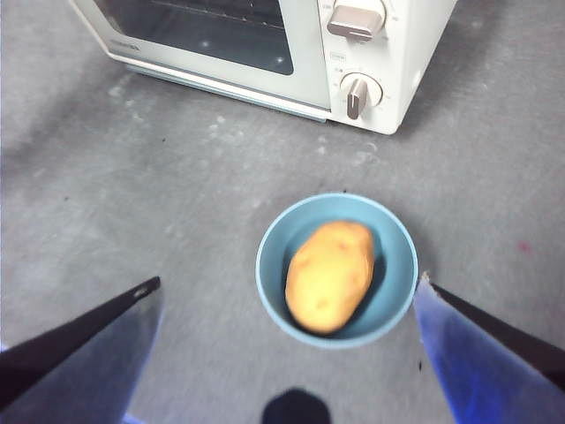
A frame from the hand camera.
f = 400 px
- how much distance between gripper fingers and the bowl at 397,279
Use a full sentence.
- The bowl at 397,279 lies roughly 202 millimetres from the fingertips.
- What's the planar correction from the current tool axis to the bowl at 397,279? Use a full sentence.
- The in-plane displacement from the gripper axis to the bowl at 397,279 amounts to 86 millimetres to the right and 92 millimetres down.
